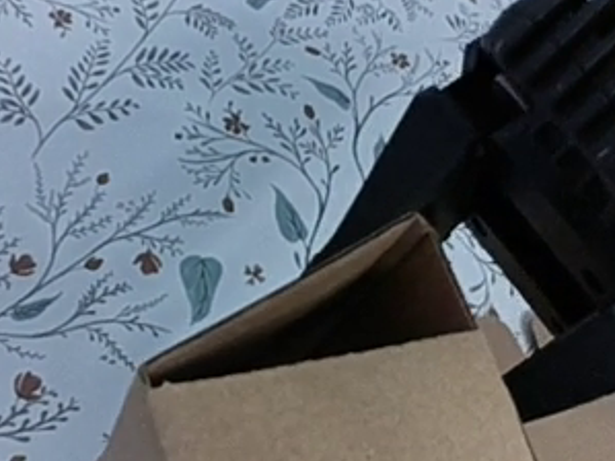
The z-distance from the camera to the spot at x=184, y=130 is 0.350 m.
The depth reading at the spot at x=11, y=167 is 0.302 m.
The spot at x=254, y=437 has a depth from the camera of 0.096 m.
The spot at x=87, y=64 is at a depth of 0.347 m.
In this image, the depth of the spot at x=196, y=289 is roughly 0.308 m.
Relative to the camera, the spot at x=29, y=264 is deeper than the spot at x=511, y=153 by 0.120 m.
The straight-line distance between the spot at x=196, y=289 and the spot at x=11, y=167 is 0.103 m.
